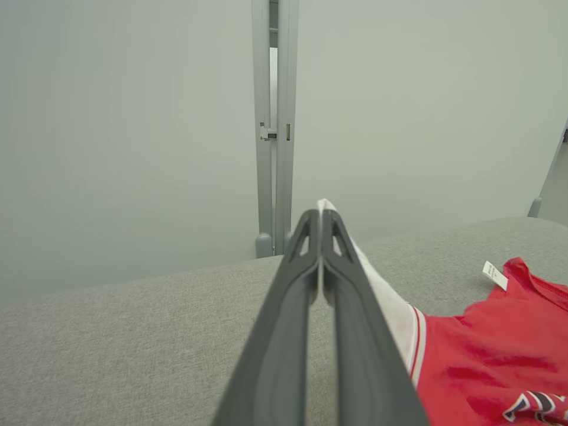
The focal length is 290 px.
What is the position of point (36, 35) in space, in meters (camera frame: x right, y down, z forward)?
(-0.379, -0.272, 0.447)

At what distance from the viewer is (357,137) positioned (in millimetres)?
654

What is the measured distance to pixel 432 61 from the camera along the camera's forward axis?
0.62m

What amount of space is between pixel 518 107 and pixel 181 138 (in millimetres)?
903

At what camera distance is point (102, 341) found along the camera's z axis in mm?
272

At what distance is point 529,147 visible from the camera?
0.83 m

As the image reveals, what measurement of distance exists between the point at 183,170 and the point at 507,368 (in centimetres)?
57.5

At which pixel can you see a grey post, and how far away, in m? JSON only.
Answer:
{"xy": [286, 118], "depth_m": 0.597}

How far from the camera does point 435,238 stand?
1.513 feet

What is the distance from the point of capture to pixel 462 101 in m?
0.69

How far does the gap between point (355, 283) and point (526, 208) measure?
1.22m

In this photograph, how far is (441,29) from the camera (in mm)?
600

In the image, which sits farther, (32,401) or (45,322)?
(45,322)

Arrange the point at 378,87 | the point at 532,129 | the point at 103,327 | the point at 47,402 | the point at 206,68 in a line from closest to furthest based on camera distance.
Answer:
the point at 47,402, the point at 103,327, the point at 206,68, the point at 378,87, the point at 532,129

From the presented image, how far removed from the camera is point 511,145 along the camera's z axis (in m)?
0.80

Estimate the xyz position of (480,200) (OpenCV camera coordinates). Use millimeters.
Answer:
(625, -38, 864)

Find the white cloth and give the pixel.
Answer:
[324,206]

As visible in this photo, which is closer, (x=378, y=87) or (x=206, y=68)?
(x=206, y=68)

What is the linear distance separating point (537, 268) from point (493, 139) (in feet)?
1.84
